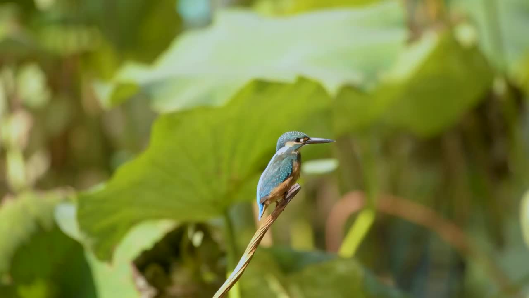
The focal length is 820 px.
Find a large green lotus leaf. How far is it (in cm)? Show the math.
Pixel: (200, 160)
Opposite edges: (84, 230), (321, 88)
Apparent size = √((321 − 84)² + (230 − 88)²) = 276 px
Actual size ≈ 47.8 cm
Depth = focal length × actual size ÷ apparent size = 820 × 47.8 ÷ 276 = 142.0 cm
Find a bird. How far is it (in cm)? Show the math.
Pixel: (282, 169)
Opposite edges: (259, 219), (304, 133)
Apparent size = √((304 − 259)² + (219 − 133)²) = 97 px
Actual size ≈ 10.3 cm
Depth = focal length × actual size ÷ apparent size = 820 × 10.3 ÷ 97 = 87.1 cm
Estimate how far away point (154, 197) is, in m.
1.462
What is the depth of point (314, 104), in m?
1.509
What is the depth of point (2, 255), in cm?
162.3
